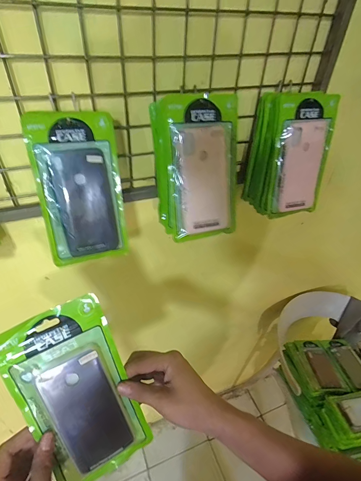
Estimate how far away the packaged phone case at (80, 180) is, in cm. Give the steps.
Edges: (61, 111), (96, 258)
Physical span ≈ 22.1 cm
Span in the image = sqrt((96 - 61)^2 + (258 - 111)^2) = 151 px
Focal length ≈ 280 px
Distance = focal length * physical span / span in the image = 280 * 22.1 / 151 = 41.0 cm
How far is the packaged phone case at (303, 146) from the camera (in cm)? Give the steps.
Edges: (308, 92), (296, 212)
Physical span ≈ 22.0 cm
Span in the image = sqrt((308 - 296)^2 + (212 - 92)^2) = 121 px
Distance = focal length * physical span / span in the image = 280 * 22.0 / 121 = 50.9 cm
